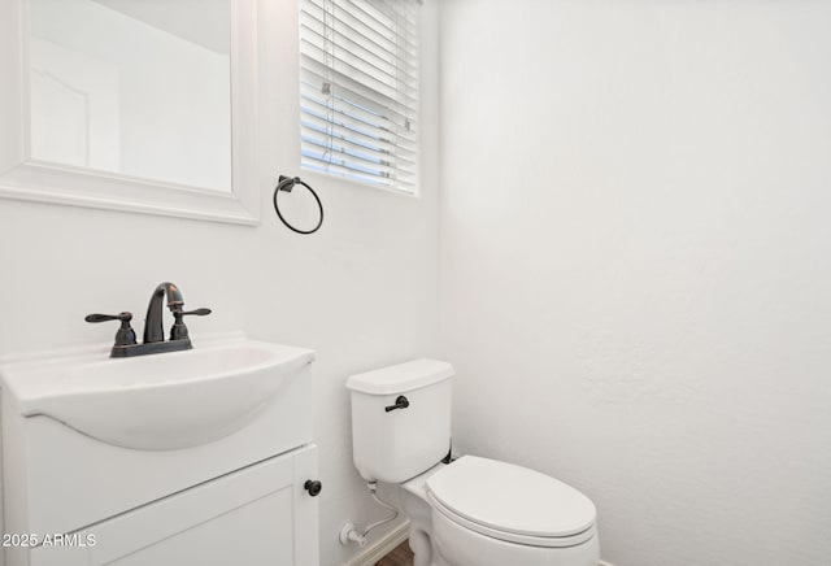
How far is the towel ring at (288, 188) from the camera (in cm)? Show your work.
Opposite edges: (298, 176), (298, 234)
Actual size: about 16.7 cm
Size in the image = 234 - 176 = 58 px
Focal length: about 390 px
Distance = focal length * actual size / size in the image = 390 * 16.7 / 58 = 112.3 cm
